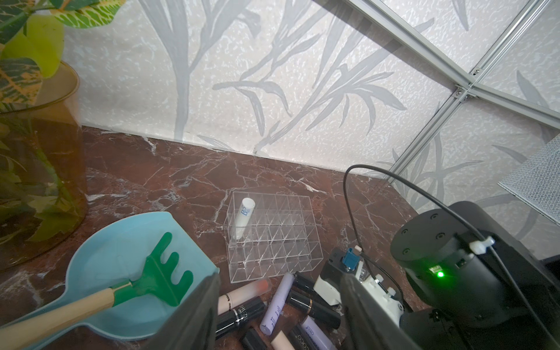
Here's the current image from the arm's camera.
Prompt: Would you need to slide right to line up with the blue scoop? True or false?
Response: False

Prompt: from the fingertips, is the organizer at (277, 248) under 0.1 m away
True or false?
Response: False

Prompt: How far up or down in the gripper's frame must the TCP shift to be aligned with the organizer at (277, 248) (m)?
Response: down by 0.167

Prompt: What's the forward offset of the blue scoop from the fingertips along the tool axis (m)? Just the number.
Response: 0.106

